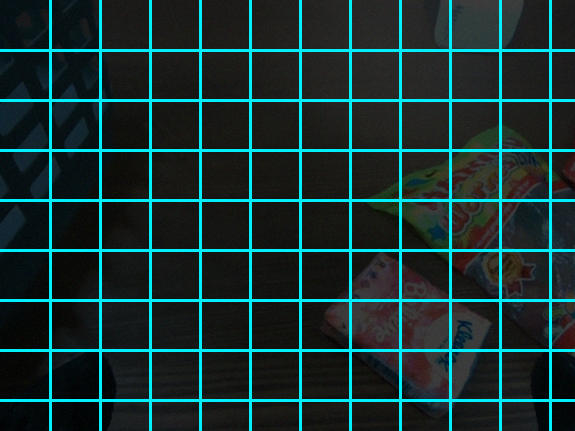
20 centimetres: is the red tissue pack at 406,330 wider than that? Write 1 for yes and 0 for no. 0
